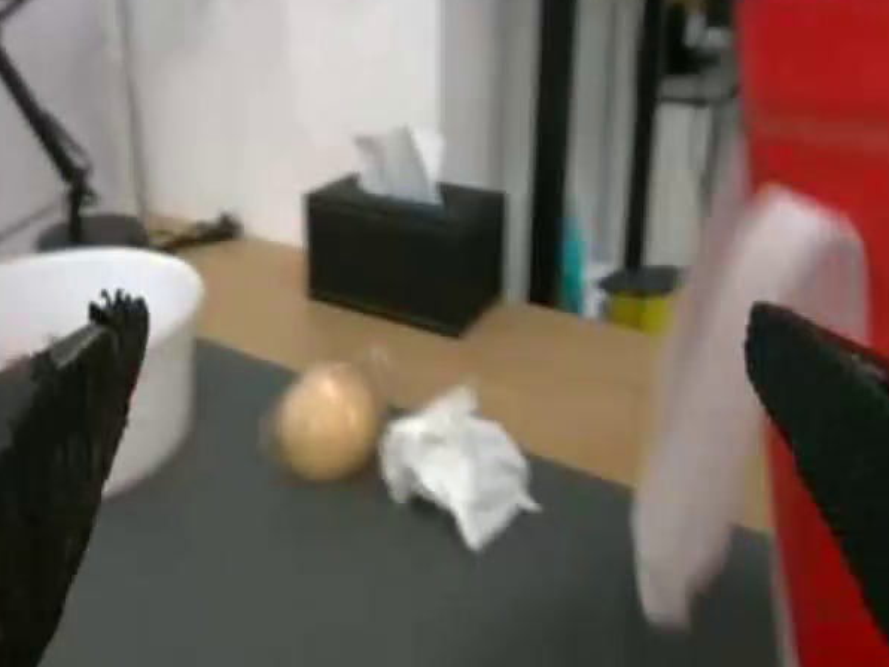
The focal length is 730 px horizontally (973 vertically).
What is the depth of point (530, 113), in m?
1.057
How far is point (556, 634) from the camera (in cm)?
45.1
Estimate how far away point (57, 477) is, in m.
0.095
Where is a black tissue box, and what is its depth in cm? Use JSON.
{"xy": [410, 262], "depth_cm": 76.7}
